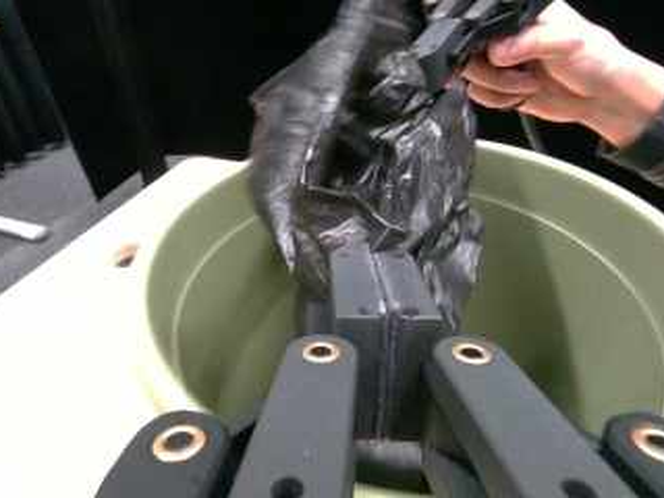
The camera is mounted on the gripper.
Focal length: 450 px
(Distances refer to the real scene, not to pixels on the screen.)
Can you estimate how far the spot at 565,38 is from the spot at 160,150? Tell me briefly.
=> That's roughly 1.62m.
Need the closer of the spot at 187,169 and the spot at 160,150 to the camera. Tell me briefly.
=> It's the spot at 187,169.
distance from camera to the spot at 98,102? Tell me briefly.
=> The depth is 1.45m.
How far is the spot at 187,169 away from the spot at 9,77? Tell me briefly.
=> Best guess: 2.06m.
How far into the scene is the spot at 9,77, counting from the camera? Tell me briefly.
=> The camera is 2.11m from the spot at 9,77.
